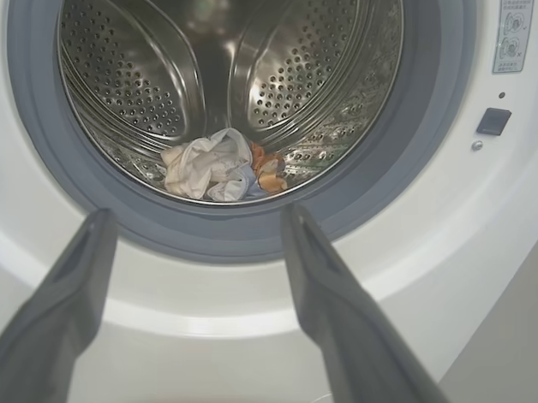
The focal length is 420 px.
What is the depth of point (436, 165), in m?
0.352
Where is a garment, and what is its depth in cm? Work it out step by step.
Position in the image: (204, 162)
Edge pixels: (166, 172), (249, 162)
Span in pixels = √((249 − 166)² + (172 − 162)²) = 84 px
Actual span ≈ 9.2 cm
Depth = focal length × actual span ÷ span in pixels = 420 × 9.2 ÷ 84 = 46.0 cm
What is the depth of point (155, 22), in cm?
61.2
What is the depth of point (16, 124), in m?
0.298
